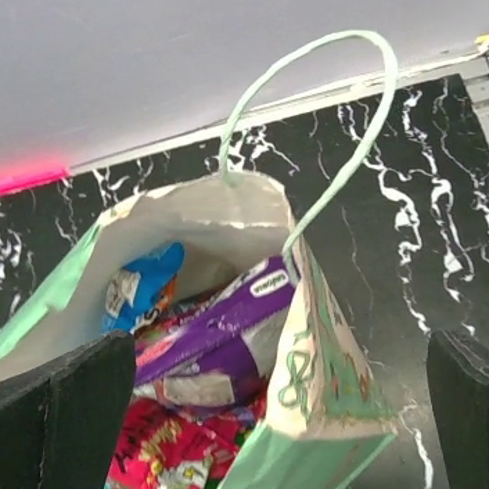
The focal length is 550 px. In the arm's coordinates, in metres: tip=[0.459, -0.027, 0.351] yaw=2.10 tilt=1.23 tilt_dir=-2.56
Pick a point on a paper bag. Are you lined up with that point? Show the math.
Paper bag: at (327, 425)
Going straight down, the gripper lands at: (318, 390)
Offset right in the picture ≈ 0.001 m
Offset up in the picture ≈ -0.012 m
Picture right, in the arm's axes = (cos(yaw), sin(yaw)) = (cos(2.10), sin(2.10)) = (-0.505, 0.863)
Picture up, in the arm's axes = (-sin(yaw), cos(yaw)) = (-0.863, -0.505)
Move = offset right * picture right + offset up * picture up = 0.001 * (-0.505, 0.863) + (-0.012) * (-0.863, -0.505) = (0.010, 0.007) m
Target = tip + move = (0.459, -0.027) + (0.010, 0.007) = (0.469, -0.020) m
Length of the move = sqrt(0.010^2 + 0.007^2) = 0.012 m
Lined up (within 0.02 m)? 0.012 < 0.02, so yes
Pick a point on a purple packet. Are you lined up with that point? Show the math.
Purple packet: at (209, 366)
Going straight down, the gripper lands at: (318, 390)
Offset right in the picture ≈ -0.065 m
Offset up in the picture ≈ 0.022 m
Picture right, in the arm's axes = (cos(yaw), sin(yaw)) = (cos(2.10), sin(2.10)) = (-0.505, 0.863)
Picture up, in the arm's axes = (-sin(yaw), cos(yaw)) = (-0.863, -0.505)
Move = offset right * picture right + offset up * picture up = -0.065 * (-0.505, 0.863) + 0.022 * (-0.863, -0.505) = (0.014, -0.067) m
Target = tip + move = (0.459, -0.027) + (0.014, -0.067) = (0.473, -0.094) m
Length of the move = sqrt(0.014^2 + (-0.067)^2) = 0.068 m
Lined up (within 0.02 m)? 0.068 >= 0.02, so no
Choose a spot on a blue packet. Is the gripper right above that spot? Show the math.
Blue packet: at (141, 286)
Going straight down, the gripper lands at: (318, 390)
Offset right in the picture ≈ -0.116 m
Offset up in the picture ≈ 0.076 m
Picture right, in the arm's axes = (cos(yaw), sin(yaw)) = (cos(2.10), sin(2.10)) = (-0.505, 0.863)
Picture up, in the arm's axes = (-sin(yaw), cos(yaw)) = (-0.863, -0.505)
Move = offset right * picture right + offset up * picture up = -0.116 * (-0.505, 0.863) + 0.076 * (-0.863, -0.505) = (-0.007, -0.138) m
Target = tip + move = (0.459, -0.027) + (-0.007, -0.138) = (0.452, -0.165) m
Length of the move = sqrt((-0.007)^2 + (-0.138)^2) = 0.138 m
Lined up (within 0.02 m)? 0.138 >= 0.02, so no
